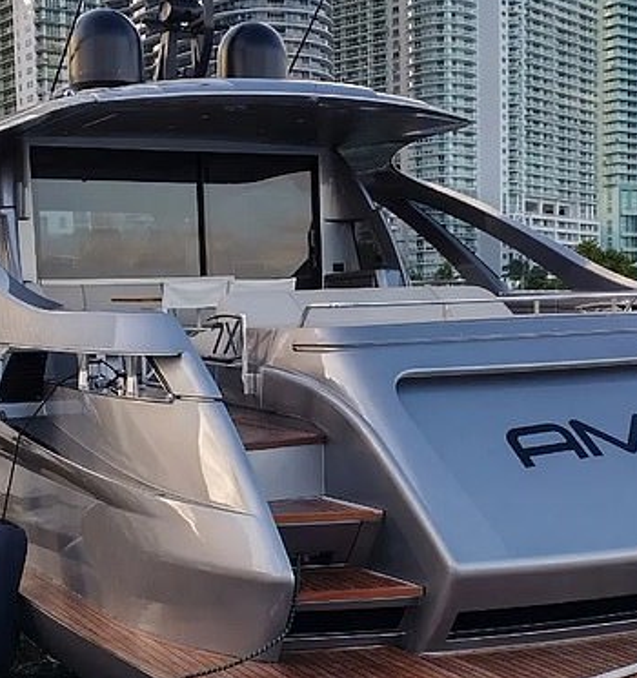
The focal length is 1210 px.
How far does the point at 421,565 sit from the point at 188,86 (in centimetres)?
296

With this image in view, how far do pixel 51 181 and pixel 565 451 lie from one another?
3.52 metres

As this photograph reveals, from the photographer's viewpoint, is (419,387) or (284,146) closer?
(419,387)

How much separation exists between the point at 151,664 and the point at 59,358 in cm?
146

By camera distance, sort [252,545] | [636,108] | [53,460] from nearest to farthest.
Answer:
[252,545], [53,460], [636,108]

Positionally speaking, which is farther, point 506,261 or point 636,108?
point 636,108

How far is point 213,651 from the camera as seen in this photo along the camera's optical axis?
3778 mm

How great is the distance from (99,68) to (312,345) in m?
3.36

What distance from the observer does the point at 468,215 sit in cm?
711

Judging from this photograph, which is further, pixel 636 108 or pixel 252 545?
pixel 636 108

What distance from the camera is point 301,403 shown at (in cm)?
421

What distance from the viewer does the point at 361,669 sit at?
3.60 metres

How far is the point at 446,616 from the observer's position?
3614 millimetres

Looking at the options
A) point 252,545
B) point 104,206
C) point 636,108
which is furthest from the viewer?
point 636,108

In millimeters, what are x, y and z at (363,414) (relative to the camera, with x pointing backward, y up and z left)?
(-3891, -244, -144)

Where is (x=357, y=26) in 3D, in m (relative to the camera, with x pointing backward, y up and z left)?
(-11.85, 3.02, -0.38)

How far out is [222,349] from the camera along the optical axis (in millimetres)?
4960

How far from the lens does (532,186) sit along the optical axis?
155 ft

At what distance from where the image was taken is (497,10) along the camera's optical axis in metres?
32.6

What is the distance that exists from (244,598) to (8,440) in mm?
1891

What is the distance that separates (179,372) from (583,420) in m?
1.37

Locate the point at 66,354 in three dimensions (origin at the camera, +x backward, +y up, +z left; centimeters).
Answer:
(-468, -6, 97)

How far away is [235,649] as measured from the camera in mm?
3706
